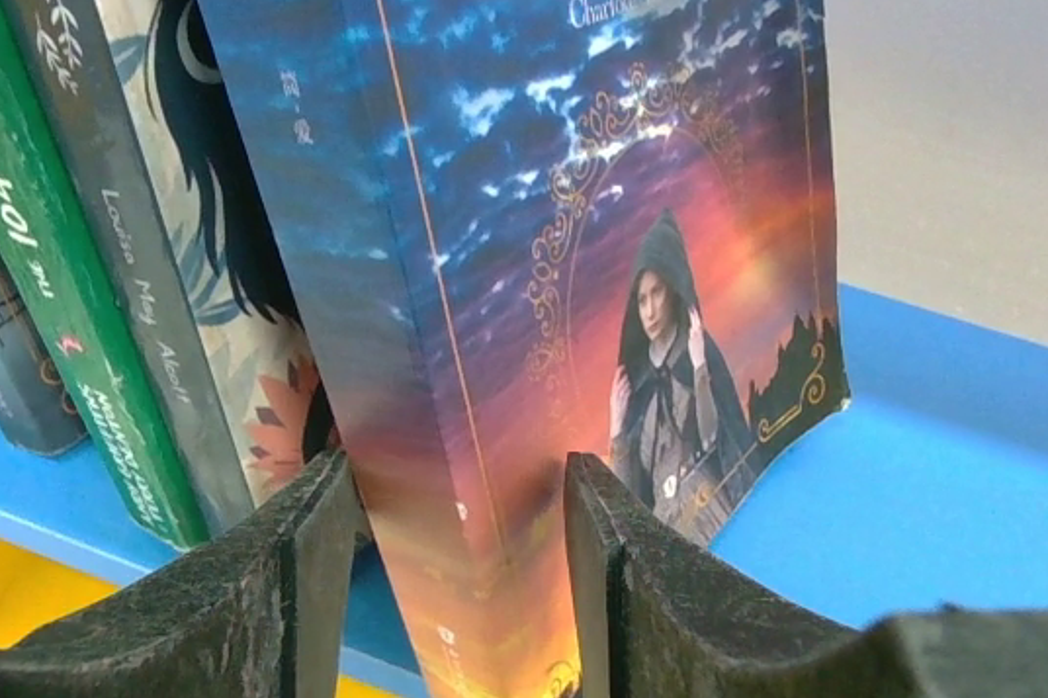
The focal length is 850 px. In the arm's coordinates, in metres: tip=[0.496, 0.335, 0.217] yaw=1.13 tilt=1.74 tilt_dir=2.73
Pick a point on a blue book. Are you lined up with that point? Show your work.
Blue book: at (526, 63)
Going straight down, the gripper lands at: (456, 468)
Offset right in the image ≈ 0.002 m
Offset up in the image ≈ 0.028 m
Image right, in the arm's axes = (cos(yaw), sin(yaw)) = (cos(1.13), sin(1.13)) = (0.427, 0.904)
Image up, in the arm's axes = (-sin(yaw), cos(yaw)) = (-0.904, 0.427)
Move = offset right * image right + offset up * image up = 0.002 * (0.427, 0.904) + 0.028 * (-0.904, 0.427) = (-0.024, 0.014) m
Target = tip + move = (0.496, 0.335) + (-0.024, 0.014) = (0.472, 0.349) m
Distance to move = sqrt((-0.024)^2 + 0.014^2) = 0.028 m
Lined up (within 0.02 m)? 0.028 >= 0.02, so no
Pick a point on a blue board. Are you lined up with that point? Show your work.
Blue board: at (1021, 479)
Going straight down, the gripper lands at: (456, 468)
Offset right in the image ≈ 0.175 m
Offset up in the image ≈ 0.066 m
Image right, in the arm's axes = (cos(yaw), sin(yaw)) = (cos(1.13), sin(1.13)) = (0.427, 0.904)
Image up, in the arm's axes = (-sin(yaw), cos(yaw)) = (-0.904, 0.427)
Move = offset right * image right + offset up * image up = 0.175 * (0.427, 0.904) + 0.066 * (-0.904, 0.427) = (0.015, 0.186) m
Target = tip + move = (0.496, 0.335) + (0.015, 0.186) = (0.511, 0.521) m
Distance to move = sqrt(0.015^2 + 0.186^2) = 0.187 m
Lined up (within 0.02 m)? 0.187 >= 0.02, so no
